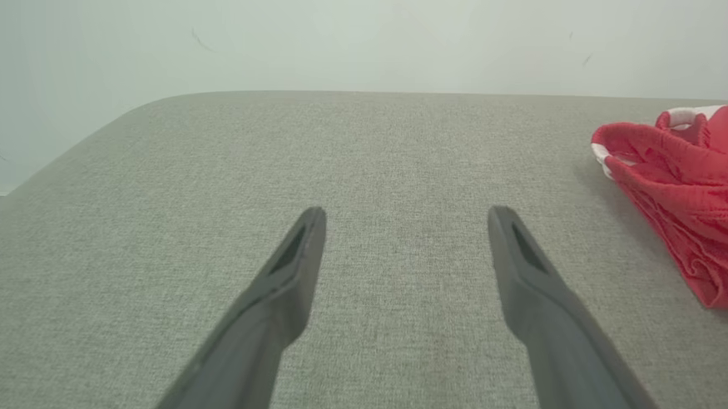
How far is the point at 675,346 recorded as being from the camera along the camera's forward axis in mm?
181

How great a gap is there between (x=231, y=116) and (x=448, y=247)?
11.31 inches

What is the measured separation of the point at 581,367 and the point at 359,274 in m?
0.173

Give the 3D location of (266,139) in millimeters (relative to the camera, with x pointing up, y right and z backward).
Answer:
(59, -86, -372)

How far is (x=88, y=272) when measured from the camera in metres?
0.253

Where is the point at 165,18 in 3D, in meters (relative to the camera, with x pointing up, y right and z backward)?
(0.289, -0.307, -0.648)

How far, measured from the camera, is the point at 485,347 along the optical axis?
7.50 inches

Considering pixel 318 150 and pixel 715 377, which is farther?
pixel 318 150

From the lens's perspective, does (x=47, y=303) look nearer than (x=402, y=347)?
No

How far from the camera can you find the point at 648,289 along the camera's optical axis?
0.674 ft

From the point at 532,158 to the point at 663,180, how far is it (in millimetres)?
96

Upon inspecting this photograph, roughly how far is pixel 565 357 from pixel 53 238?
326 mm

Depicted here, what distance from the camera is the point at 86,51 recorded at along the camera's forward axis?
0.693 meters

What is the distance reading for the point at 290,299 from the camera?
0.086 meters

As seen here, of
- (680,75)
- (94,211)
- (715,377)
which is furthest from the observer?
(680,75)

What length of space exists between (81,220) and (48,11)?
56.9 cm

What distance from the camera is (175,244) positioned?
264mm

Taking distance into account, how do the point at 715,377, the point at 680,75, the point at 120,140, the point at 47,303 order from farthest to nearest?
1. the point at 680,75
2. the point at 120,140
3. the point at 47,303
4. the point at 715,377

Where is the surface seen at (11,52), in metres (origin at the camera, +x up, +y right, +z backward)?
(0.256, -0.592, -0.707)

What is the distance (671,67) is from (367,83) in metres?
0.481

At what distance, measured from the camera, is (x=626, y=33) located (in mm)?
566

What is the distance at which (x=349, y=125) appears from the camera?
385mm

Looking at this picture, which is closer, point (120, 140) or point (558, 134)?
point (558, 134)
